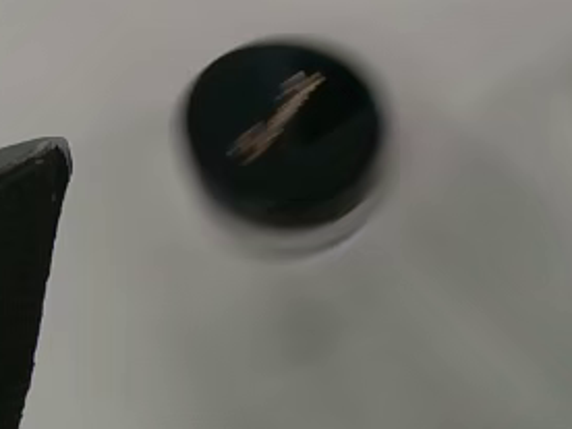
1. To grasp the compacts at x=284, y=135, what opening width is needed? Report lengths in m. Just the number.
0.049
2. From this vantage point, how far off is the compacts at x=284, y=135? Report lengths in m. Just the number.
0.201
